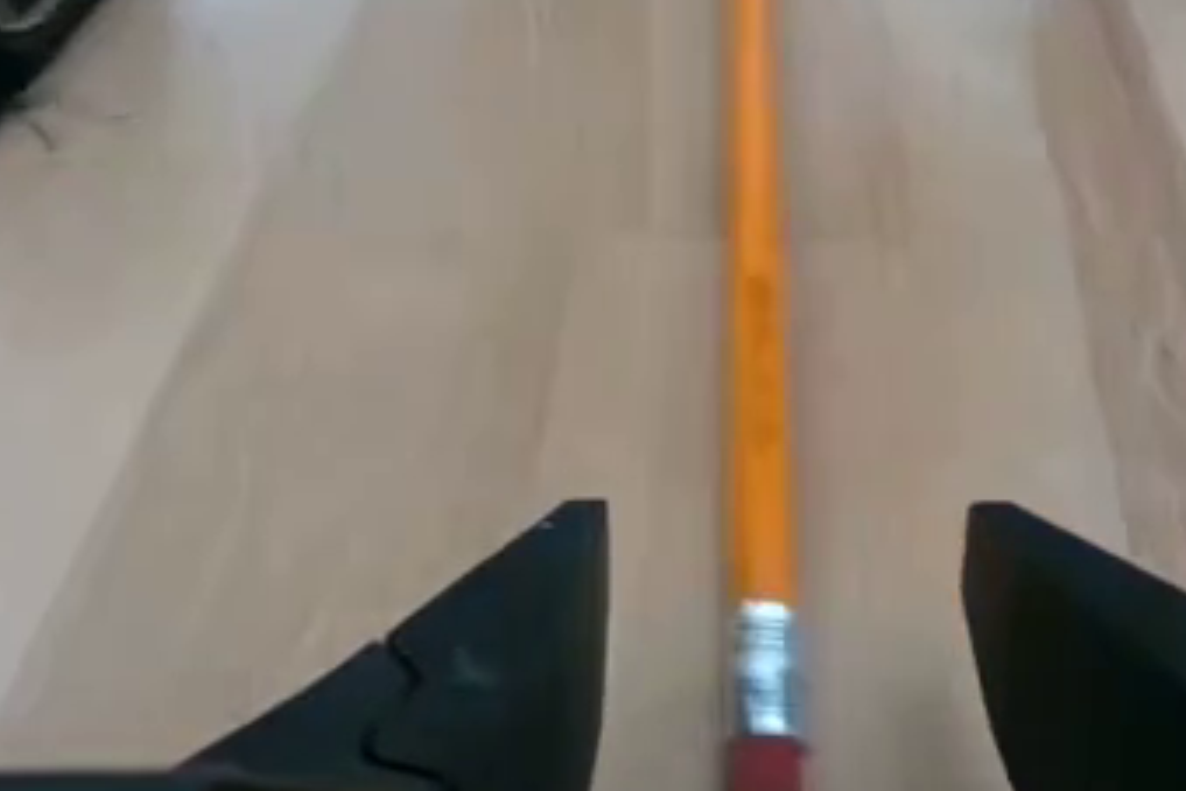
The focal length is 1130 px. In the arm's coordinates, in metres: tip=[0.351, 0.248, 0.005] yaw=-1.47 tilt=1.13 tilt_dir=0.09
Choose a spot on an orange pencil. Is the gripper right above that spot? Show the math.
Orange pencil: pixel (760, 526)
Spot straight below the gripper: (774, 611)
Offset right in the image ≈ -0.001 m
Offset up in the image ≈ 0.011 m
Image right, in the arm's axes = (cos(yaw), sin(yaw)) = (cos(-1.47), sin(-1.47)) = (0.101, -0.995)
Image up, in the arm's axes = (-sin(yaw), cos(yaw)) = (0.995, 0.101)
Move = offset right × image right + offset up × image up = -0.001 × (0.101, -0.995) + 0.011 × (0.995, 0.101) = (0.011, 0.002) m
Target = tip + move = (0.351, 0.248) + (0.011, 0.002) = (0.362, 0.250) m
Length of the move = √(0.011² + 0.002²) = 0.011 m
Lined up (within 0.02 m)? 0.011 < 0.02, so yes
